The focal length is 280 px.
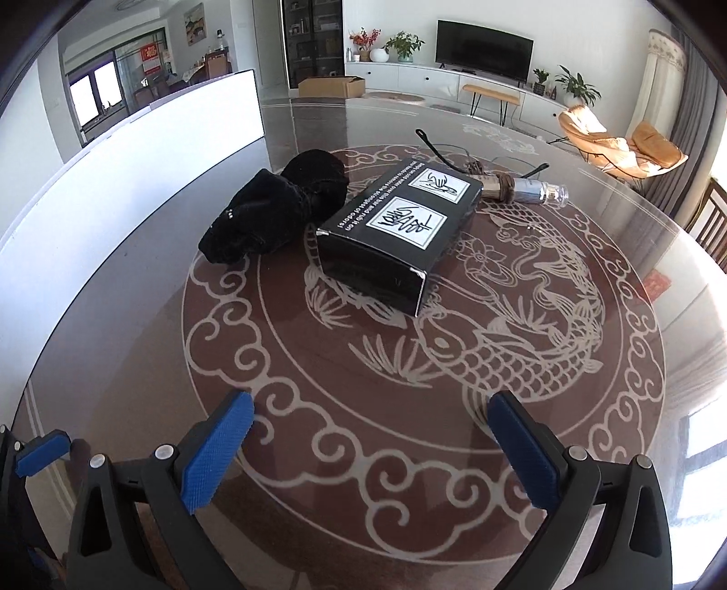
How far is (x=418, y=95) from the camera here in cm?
204.6

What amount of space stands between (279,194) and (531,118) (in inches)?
105.95

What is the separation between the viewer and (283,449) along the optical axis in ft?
0.332

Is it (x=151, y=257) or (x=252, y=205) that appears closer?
(x=252, y=205)

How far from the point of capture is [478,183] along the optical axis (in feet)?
0.506

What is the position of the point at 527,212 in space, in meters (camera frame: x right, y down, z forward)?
(0.132, -0.083, 0.194)

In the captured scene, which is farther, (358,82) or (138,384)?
(358,82)

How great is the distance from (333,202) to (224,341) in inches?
4.14

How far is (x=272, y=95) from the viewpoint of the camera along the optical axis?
8.944 feet

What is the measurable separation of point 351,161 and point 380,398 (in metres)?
0.217

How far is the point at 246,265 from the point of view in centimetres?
15.9

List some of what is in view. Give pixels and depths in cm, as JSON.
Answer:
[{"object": "small bottle", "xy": [531, 188], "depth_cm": 17.8}, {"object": "black box", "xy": [400, 231], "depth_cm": 12.2}, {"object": "black pouch", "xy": [277, 209], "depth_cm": 12.6}]

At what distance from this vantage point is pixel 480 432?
0.104 metres

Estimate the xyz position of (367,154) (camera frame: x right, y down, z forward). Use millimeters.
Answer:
(-1, -156, 245)

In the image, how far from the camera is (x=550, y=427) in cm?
10.2

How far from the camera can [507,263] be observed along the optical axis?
0.159 metres

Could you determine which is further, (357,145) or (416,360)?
(357,145)

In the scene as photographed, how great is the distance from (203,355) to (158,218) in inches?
7.22
